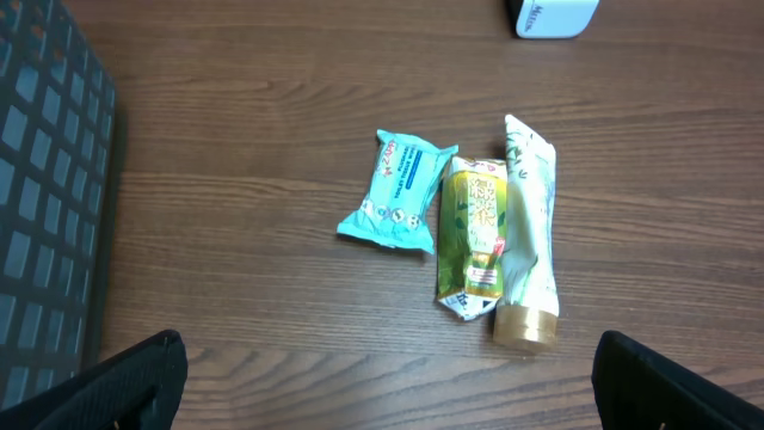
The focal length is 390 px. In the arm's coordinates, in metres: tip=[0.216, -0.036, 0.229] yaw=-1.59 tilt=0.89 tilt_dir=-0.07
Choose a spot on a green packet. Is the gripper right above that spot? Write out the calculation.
Green packet: pixel (473, 198)
Going straight down, the gripper lands at: (362, 380)
Offset right in the picture ≈ 0.088 m
Offset up in the picture ≈ 0.143 m
Picture right, in the arm's axes = (cos(yaw), sin(yaw)) = (cos(-1.59), sin(-1.59)) = (-0.019, -1.000)
Picture up, in the arm's axes = (-sin(yaw), cos(yaw)) = (1.000, -0.019)
Move = offset right × picture right + offset up × picture up = 0.088 × (-0.019, -1.000) + 0.143 × (1.000, -0.019) = (0.141, -0.091) m
Target = tip + move = (0.216, -0.036) + (0.141, -0.091) = (0.357, -0.127) m
Distance to move = √(0.141² + (-0.091)²) = 0.168 m
Lined up (within 0.02 m)? 0.168 ≥ 0.02, so no
